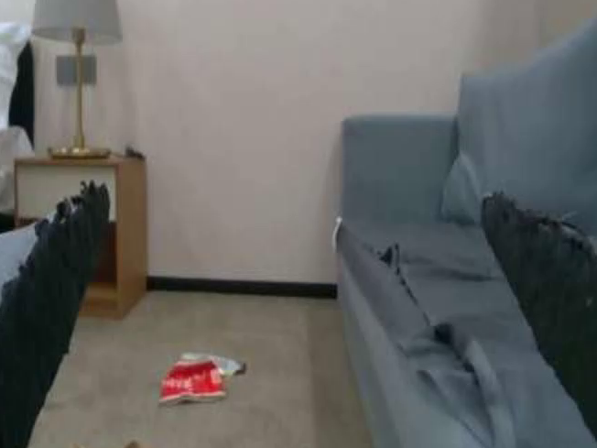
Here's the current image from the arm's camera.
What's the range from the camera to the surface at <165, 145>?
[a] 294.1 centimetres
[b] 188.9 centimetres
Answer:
[b]
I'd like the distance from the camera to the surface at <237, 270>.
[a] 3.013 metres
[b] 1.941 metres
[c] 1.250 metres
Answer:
[b]
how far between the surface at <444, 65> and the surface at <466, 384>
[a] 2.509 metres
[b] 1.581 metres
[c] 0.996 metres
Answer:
[b]
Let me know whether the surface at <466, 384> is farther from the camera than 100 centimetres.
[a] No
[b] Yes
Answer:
[a]
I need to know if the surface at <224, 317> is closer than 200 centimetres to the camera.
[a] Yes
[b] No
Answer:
[a]
